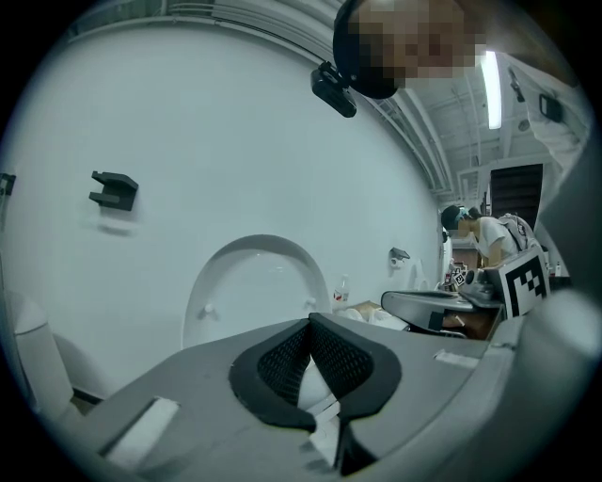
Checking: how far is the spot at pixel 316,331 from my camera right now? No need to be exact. The spot at pixel 316,331 sits about 9 cm away.
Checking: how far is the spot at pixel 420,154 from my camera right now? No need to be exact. The spot at pixel 420,154 sits about 154 cm away.
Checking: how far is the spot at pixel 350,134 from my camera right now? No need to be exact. The spot at pixel 350,134 sits about 87 cm away.
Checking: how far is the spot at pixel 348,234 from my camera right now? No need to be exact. The spot at pixel 348,234 sits about 79 cm away.
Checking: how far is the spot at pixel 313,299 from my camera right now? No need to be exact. The spot at pixel 313,299 sits about 38 cm away.
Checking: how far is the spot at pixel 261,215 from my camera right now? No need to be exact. The spot at pixel 261,215 sits about 54 cm away.
